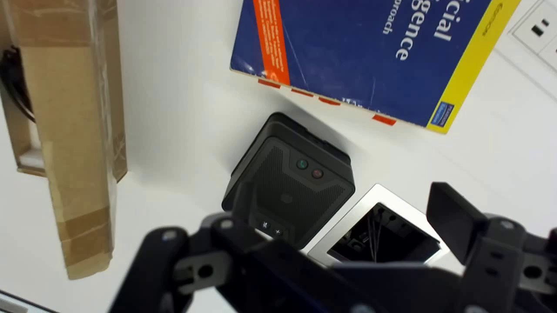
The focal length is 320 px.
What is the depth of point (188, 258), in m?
0.11
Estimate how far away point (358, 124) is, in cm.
39.5
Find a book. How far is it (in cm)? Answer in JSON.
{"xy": [357, 57], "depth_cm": 31.7}
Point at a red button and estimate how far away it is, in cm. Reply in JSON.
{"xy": [317, 174], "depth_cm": 34.6}
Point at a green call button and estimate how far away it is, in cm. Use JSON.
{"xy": [302, 164], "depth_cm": 34.1}
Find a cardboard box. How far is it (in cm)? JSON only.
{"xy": [72, 152], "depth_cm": 24.2}
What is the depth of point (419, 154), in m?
0.41
